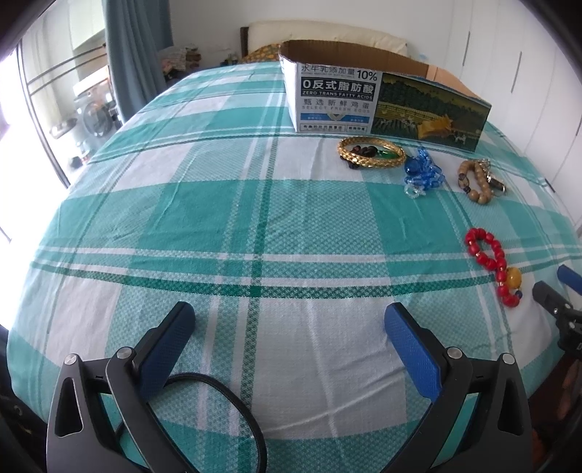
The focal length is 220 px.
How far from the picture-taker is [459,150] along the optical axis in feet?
0.733

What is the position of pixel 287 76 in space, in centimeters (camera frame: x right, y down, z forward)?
(-0.2, -17.7, 19.6)

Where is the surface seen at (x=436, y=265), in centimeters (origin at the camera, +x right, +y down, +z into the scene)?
(9.7, 1.6, 12.5)

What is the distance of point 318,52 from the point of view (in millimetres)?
274

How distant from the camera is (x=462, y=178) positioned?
17.0 centimetres

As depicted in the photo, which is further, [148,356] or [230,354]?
[230,354]

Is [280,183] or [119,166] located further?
[119,166]

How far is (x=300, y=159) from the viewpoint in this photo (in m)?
0.189

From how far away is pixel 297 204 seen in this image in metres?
0.155

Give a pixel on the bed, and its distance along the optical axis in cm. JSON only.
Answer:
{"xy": [218, 218], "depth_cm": 14.7}

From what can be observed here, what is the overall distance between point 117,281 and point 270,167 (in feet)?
0.486

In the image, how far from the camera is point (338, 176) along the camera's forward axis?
175mm

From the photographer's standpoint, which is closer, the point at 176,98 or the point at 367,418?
the point at 367,418

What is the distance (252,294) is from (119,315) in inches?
3.43

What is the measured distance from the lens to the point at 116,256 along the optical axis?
128 mm

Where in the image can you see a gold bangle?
(371, 152)

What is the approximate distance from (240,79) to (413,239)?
479 millimetres

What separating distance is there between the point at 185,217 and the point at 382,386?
0.529ft

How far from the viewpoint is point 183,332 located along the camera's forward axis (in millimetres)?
92
